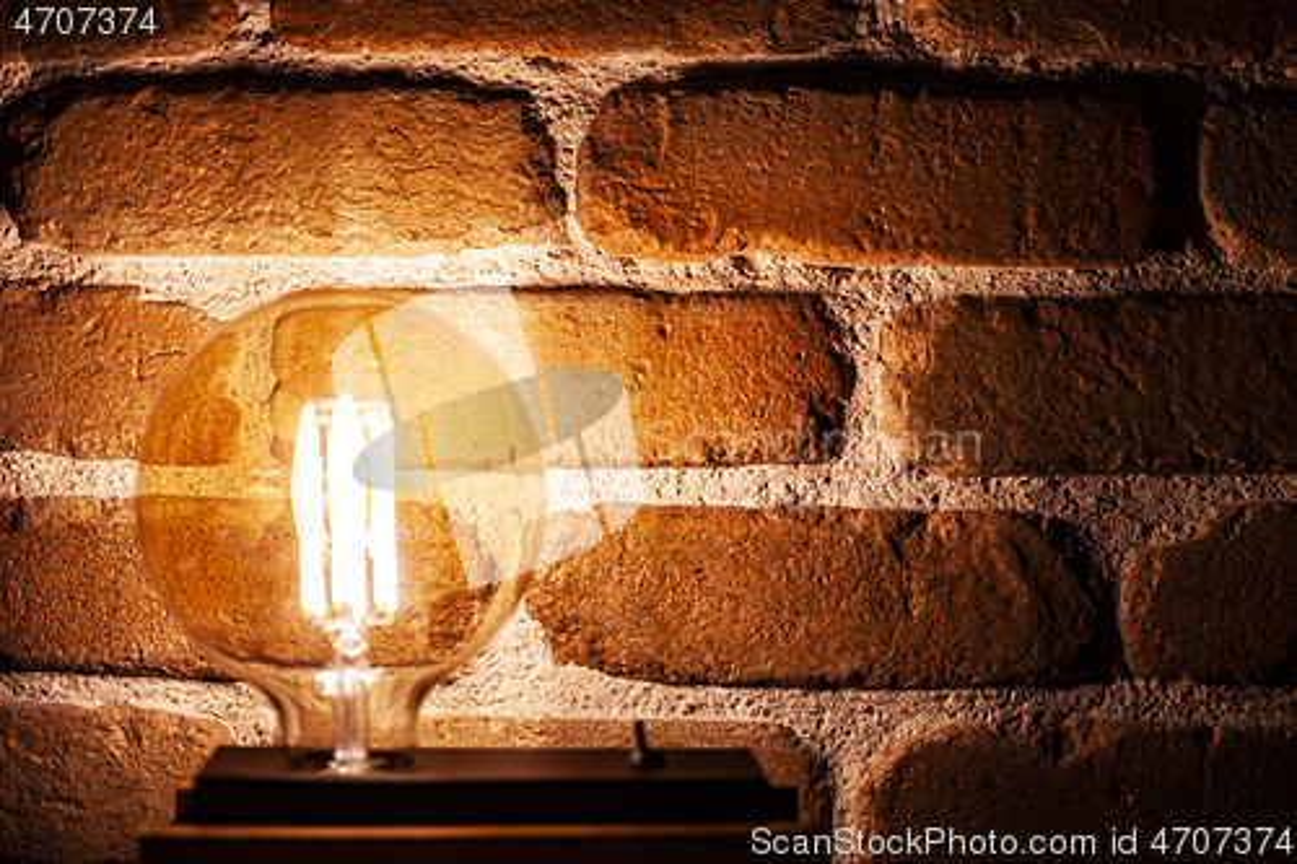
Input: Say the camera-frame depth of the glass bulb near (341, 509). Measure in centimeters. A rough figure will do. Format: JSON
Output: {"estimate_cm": 35}
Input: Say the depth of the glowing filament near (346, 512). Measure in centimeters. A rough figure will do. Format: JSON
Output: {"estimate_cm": 35}
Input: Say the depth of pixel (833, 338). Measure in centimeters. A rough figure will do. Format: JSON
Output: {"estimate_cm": 42}
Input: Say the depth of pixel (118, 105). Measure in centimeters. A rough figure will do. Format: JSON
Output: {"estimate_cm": 42}
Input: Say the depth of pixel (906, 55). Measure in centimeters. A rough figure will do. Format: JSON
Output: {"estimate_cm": 42}
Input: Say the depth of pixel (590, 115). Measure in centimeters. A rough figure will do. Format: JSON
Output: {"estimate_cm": 42}
